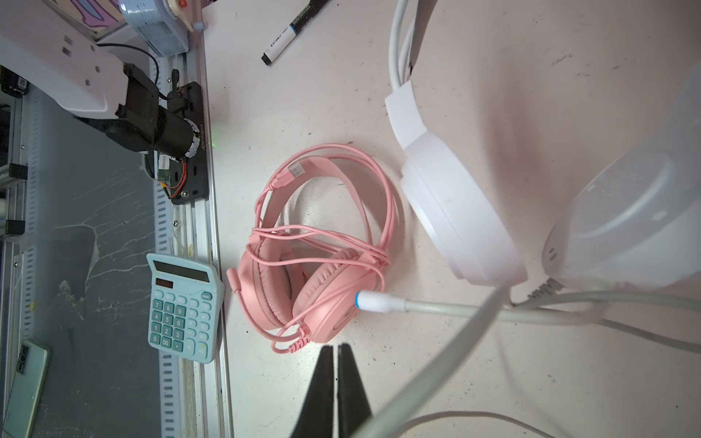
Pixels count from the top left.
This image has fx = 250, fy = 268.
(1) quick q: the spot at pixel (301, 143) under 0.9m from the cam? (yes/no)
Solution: Yes
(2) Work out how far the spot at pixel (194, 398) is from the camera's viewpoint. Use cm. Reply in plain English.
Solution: The spot at pixel (194, 398) is at a depth of 37.4cm.
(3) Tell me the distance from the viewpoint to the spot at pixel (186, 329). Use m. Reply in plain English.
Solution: Relative to the camera, the spot at pixel (186, 329) sits at a depth of 0.367m.
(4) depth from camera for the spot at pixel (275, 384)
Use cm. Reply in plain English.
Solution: The camera sees the spot at pixel (275, 384) at a depth of 34.1cm.
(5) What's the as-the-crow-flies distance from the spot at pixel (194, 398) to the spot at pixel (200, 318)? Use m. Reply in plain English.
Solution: The spot at pixel (194, 398) and the spot at pixel (200, 318) sit about 0.120m from each other.
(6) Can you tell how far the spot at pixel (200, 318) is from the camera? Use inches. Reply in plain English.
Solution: Looking through the camera, the spot at pixel (200, 318) is about 14.3in away.
